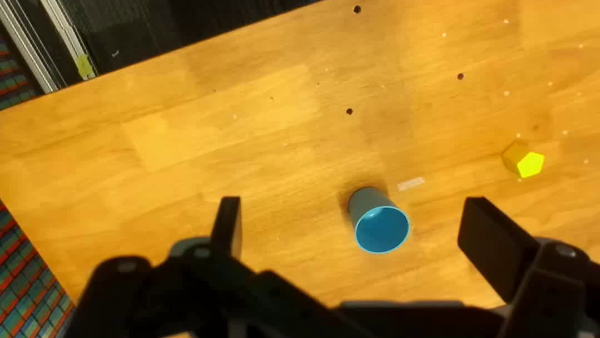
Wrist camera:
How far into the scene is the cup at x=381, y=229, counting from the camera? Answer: About 64.5cm.
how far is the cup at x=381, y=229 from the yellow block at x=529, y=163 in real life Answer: About 24.3cm.
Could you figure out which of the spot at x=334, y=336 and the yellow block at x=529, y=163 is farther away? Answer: The yellow block at x=529, y=163.
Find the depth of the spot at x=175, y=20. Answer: About 118.8cm.
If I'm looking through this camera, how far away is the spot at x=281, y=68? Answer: About 56.2cm.
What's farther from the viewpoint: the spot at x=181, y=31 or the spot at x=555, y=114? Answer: The spot at x=181, y=31.
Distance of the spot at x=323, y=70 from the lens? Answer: About 57.0cm.
